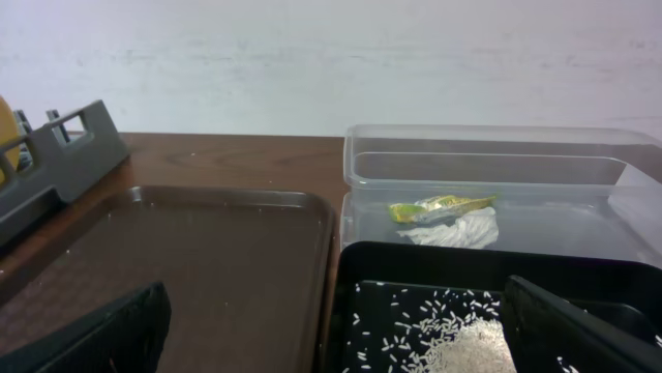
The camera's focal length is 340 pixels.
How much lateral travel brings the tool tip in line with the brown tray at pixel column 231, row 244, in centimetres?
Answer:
Left by 10.7 cm.
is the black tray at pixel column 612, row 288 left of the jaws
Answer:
No.
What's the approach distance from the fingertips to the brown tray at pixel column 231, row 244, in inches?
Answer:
9.2 in.
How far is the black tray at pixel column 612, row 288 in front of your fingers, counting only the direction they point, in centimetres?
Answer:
15.4 cm.
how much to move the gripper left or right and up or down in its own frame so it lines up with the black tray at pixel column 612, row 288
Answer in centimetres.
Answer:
Right by 24.5 cm; down by 12.9 cm.
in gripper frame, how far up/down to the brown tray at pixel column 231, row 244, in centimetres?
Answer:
Down by 13.9 cm.
